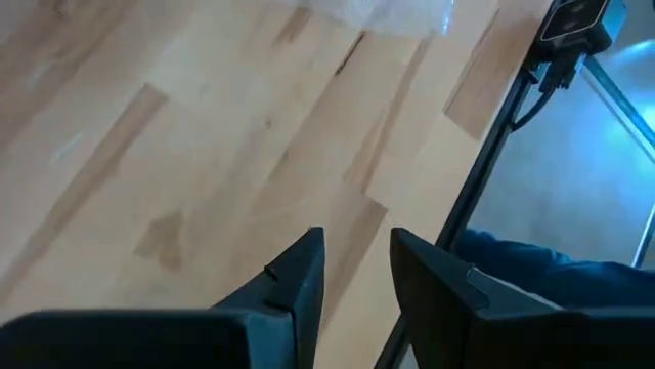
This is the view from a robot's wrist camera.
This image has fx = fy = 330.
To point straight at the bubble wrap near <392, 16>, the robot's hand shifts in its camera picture up.
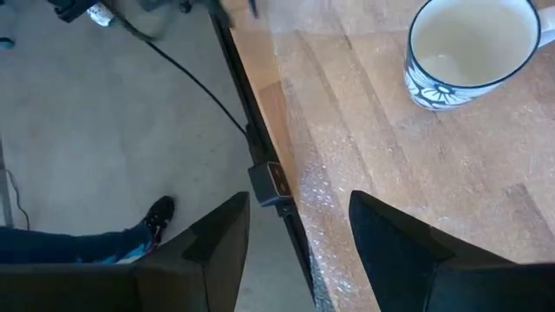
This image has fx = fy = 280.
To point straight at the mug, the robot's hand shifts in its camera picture up.
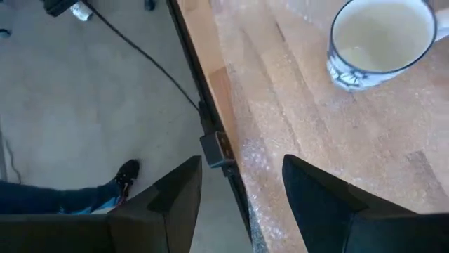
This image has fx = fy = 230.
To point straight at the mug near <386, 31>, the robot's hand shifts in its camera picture up.
